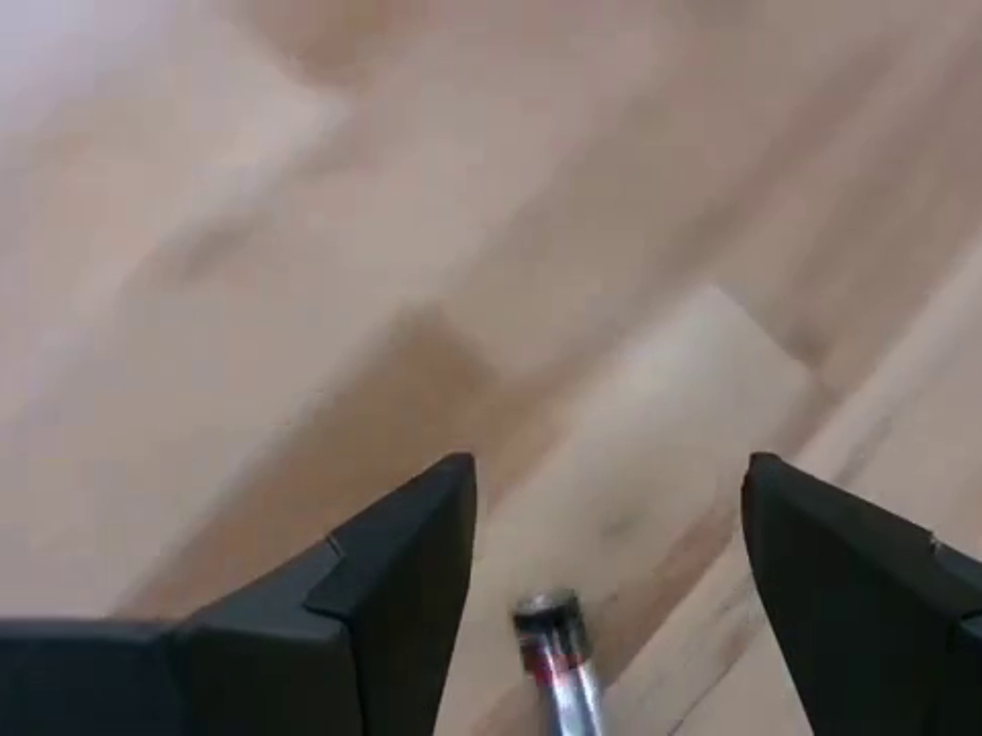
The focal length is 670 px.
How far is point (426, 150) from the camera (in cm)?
14.9
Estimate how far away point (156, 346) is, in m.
0.14
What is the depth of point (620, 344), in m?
0.15
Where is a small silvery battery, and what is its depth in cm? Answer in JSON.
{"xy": [557, 659], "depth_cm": 14.1}
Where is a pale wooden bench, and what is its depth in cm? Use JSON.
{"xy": [307, 225], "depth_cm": 14.4}
